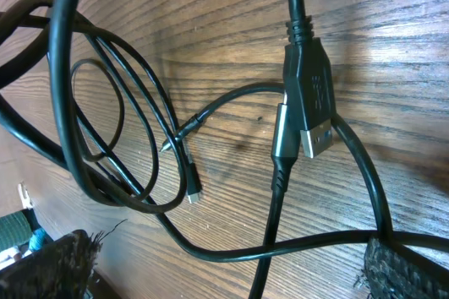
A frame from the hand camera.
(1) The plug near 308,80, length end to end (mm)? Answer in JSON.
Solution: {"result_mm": 44}
